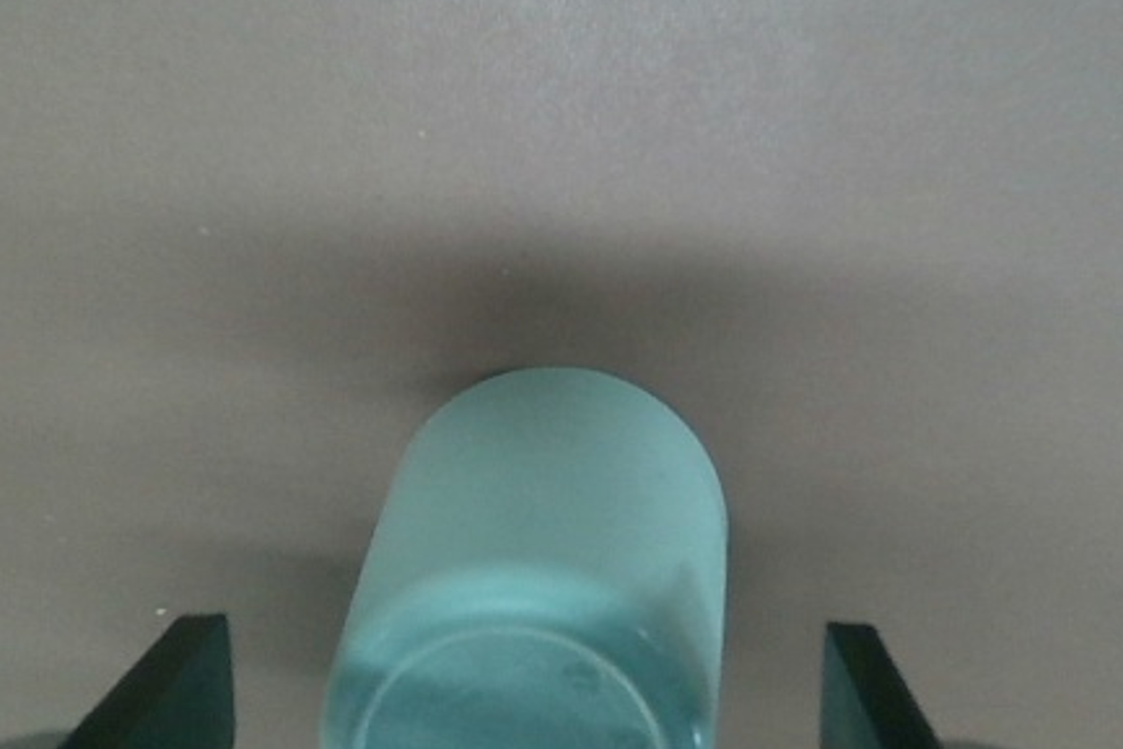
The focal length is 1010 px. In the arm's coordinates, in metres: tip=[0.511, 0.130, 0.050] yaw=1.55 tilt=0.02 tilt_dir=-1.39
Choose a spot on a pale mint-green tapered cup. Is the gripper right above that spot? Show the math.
Pale mint-green tapered cup: at (525, 654)
Going straight down, the gripper lands at: (536, 646)
Error right in the picture ≈ 0.001 m
Error up in the picture ≈ 0.013 m
Picture right, in the arm's axes = (cos(yaw), sin(yaw)) = (cos(1.55), sin(1.55)) = (0.021, 1.000)
Picture up, in the arm's axes = (-sin(yaw), cos(yaw)) = (-1.000, 0.021)
Move = error right * picture right + error up * picture up = 0.001 * (0.021, 1.000) + 0.013 * (-1.000, 0.021) = (-0.013, 0.001) m
Goal = tip + move = (0.511, 0.130) + (-0.013, 0.001) = (0.498, 0.131) m
Distance to move = sqrt((-0.013)^2 + 0.001^2) = 0.013 m
Lined up (within 0.02 m)? 0.013 < 0.02, so yes
